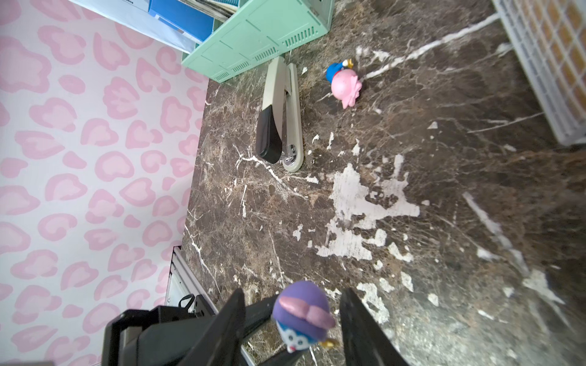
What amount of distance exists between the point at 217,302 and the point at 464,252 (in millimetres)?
412

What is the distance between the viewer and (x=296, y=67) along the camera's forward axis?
307 millimetres

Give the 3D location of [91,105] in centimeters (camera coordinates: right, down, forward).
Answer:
(-43.6, -15.9, 44.7)

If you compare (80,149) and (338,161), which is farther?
(80,149)

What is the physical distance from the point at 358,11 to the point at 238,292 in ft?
0.973

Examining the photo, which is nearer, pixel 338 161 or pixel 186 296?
pixel 338 161

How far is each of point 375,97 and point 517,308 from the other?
0.190m

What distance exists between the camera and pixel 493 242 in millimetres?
144

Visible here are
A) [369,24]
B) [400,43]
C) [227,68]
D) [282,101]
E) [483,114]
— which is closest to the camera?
[483,114]

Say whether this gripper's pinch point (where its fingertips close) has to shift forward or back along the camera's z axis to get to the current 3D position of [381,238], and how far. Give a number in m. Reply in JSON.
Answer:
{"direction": "forward", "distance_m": 0.102}

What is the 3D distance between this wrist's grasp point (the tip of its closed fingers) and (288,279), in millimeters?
195

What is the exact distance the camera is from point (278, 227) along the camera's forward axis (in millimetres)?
300

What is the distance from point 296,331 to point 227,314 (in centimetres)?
3.5

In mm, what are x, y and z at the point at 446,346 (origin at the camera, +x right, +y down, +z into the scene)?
(119, 116, 156)

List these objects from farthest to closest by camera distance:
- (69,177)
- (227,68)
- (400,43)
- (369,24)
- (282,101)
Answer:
(69,177), (227,68), (282,101), (369,24), (400,43)

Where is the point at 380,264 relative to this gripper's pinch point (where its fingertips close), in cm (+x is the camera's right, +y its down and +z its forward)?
(8.5, 2.1, 10.1)

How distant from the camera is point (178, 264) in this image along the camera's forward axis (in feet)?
1.877

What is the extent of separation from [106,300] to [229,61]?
630 millimetres

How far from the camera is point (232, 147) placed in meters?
0.423

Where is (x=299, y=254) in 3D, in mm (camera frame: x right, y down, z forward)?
(12, 86, 267)

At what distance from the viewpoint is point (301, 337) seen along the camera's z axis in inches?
3.64

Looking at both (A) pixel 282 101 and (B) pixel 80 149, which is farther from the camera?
(B) pixel 80 149

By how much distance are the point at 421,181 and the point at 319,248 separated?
128 mm

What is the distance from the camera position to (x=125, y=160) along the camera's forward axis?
50.2 centimetres

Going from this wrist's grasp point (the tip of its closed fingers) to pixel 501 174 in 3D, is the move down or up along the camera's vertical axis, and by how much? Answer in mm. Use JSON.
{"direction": "up", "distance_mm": 57}

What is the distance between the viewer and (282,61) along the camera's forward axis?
292 millimetres

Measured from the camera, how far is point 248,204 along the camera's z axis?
0.362 m
